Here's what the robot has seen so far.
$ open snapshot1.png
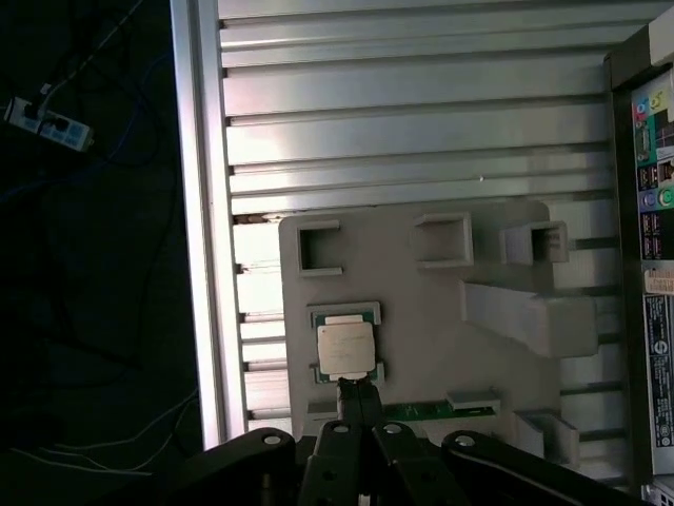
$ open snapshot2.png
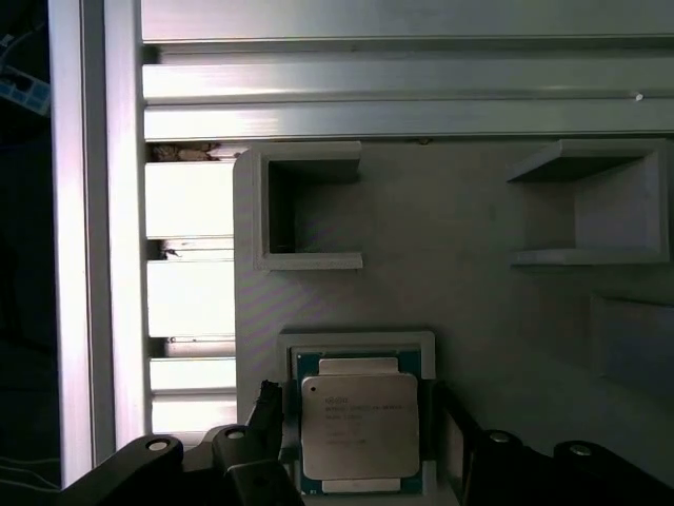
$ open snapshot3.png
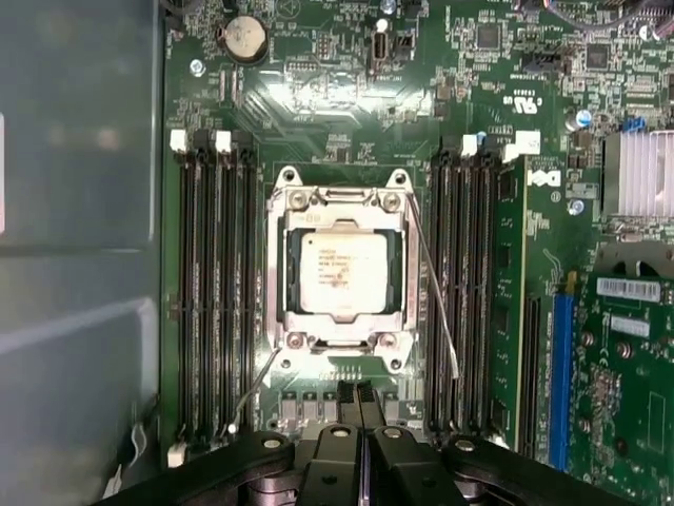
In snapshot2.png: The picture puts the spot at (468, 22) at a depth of 0.169 meters.
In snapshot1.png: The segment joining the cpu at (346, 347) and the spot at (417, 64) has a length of 0.233 meters.
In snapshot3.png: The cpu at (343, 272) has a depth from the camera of 0.207 meters.
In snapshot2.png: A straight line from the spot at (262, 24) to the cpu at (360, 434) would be 0.164 meters long.
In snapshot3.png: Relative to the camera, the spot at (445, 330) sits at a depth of 0.215 meters.
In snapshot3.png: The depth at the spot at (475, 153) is 0.201 meters.
